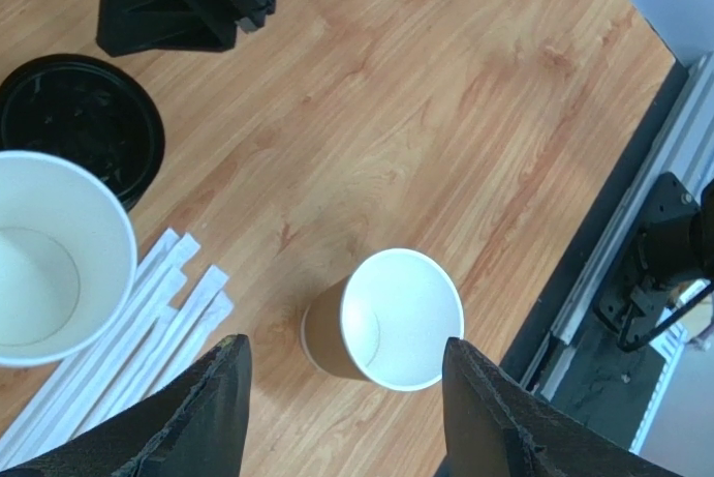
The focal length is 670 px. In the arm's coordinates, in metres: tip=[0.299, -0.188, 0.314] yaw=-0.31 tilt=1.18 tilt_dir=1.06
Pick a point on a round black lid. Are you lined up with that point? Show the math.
Round black lid: pixel (75, 113)
Spot straight below the gripper: (130, 415)
Offset right in the picture ≈ -0.054 m
Offset up in the picture ≈ 0.163 m
Picture right, in the arm's axes = (cos(yaw), sin(yaw)) = (cos(-0.31), sin(-0.31)) = (0.952, -0.305)
Picture up, in the arm's axes = (-sin(yaw), cos(yaw)) = (0.305, 0.952)
Move = offset right × picture right + offset up × picture up = -0.054 × (0.952, -0.305) + 0.163 × (0.305, 0.952) = (-0.002, 0.172) m
Goal = tip + move = (0.299, -0.188) + (-0.002, 0.172) = (0.297, -0.016) m
Distance to move = √((-0.002)² + 0.172²) = 0.172 m
Lined up (within 0.02 m)? 0.172 ≥ 0.02, so no
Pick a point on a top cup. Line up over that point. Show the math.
Top cup: pixel (57, 292)
Spot straight below the gripper: (130, 415)
Offset right in the picture ≈ -0.052 m
Offset up in the picture ≈ 0.059 m
Picture right, in the arm's axes = (cos(yaw), sin(yaw)) = (cos(-0.31), sin(-0.31)) = (0.952, -0.305)
Picture up, in the arm's axes = (-sin(yaw), cos(yaw)) = (0.305, 0.952)
Move = offset right × picture right + offset up × picture up = -0.052 × (0.952, -0.305) + 0.059 × (0.305, 0.952) = (-0.032, 0.072) m
Goal = tip + move = (0.299, -0.188) + (-0.032, 0.072) = (0.267, -0.116) m
Distance to move = √((-0.032)² + 0.072²) = 0.079 m
Lined up before the move (within 0.02 m)? 0.079 ≥ 0.02, so no
